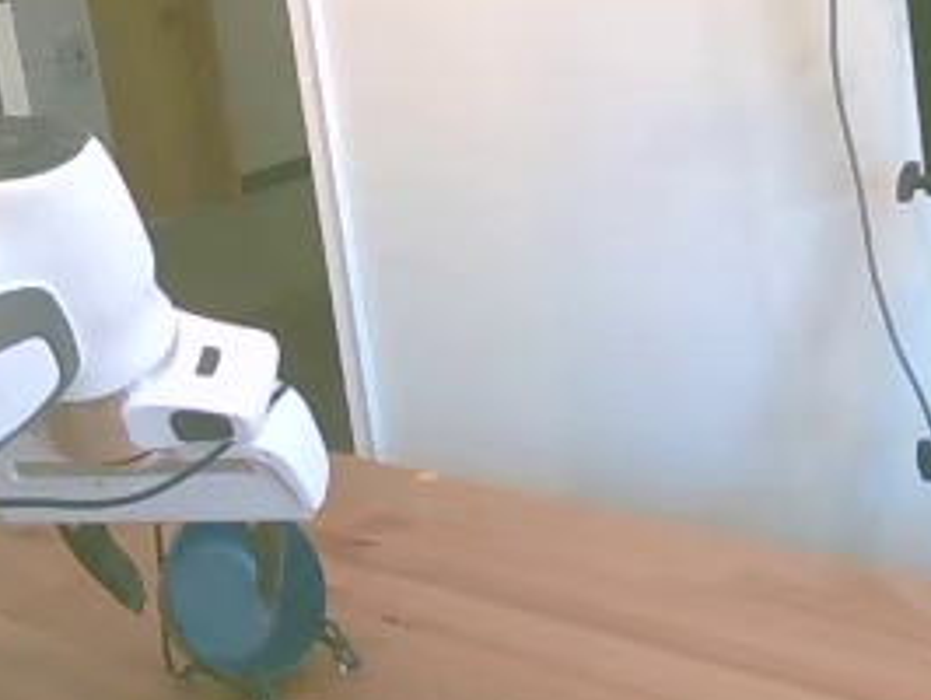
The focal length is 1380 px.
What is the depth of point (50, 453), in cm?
75.5
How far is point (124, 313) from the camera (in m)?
0.67
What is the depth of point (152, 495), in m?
0.77
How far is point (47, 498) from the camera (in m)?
0.78
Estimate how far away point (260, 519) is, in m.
0.78
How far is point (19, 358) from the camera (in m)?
0.62
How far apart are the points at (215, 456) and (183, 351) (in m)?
0.06
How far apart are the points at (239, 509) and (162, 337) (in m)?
0.12
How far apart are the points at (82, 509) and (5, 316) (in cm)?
20.4
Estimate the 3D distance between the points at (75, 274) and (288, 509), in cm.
19.5
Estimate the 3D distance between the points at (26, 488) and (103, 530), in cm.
5.6
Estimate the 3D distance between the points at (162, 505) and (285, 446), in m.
0.10
